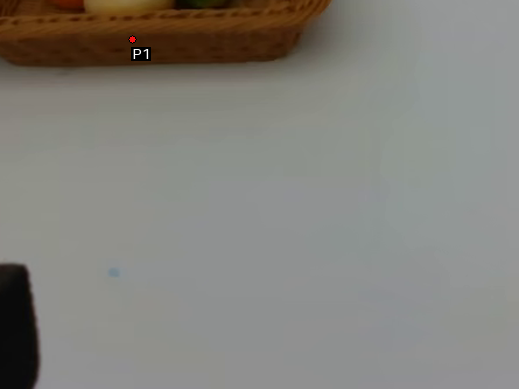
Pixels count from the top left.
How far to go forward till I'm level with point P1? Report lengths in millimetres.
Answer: 409 mm
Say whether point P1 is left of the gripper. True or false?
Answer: true
